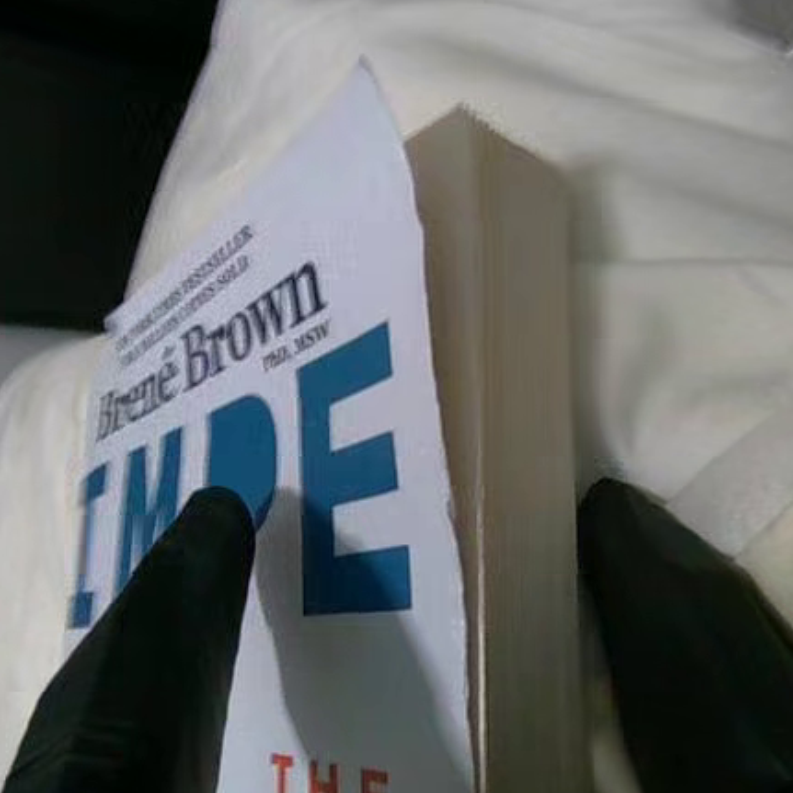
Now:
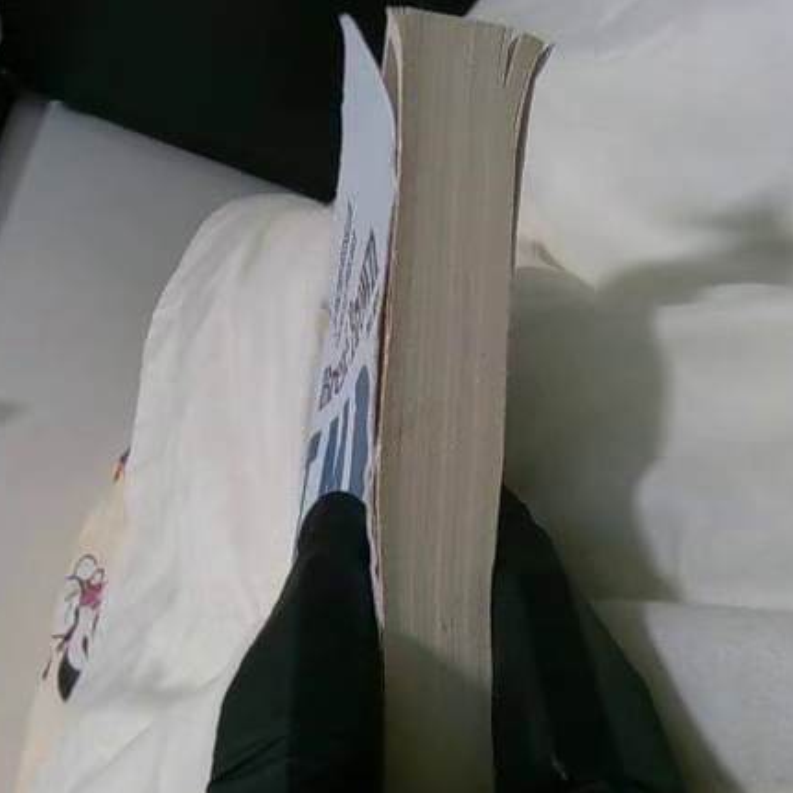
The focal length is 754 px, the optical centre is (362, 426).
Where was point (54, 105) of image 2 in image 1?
out of view
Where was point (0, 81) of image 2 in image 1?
out of view
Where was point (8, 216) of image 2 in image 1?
out of view
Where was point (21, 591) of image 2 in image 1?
out of view
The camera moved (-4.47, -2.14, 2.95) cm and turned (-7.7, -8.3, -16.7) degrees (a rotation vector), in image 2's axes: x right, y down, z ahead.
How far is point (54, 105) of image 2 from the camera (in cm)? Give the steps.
In image 1: out of view, so can't triangulate
Depth ≈ 98.8 cm
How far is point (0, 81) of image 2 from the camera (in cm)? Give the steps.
In image 1: out of view, so can't triangulate
Depth ≈ 97.2 cm
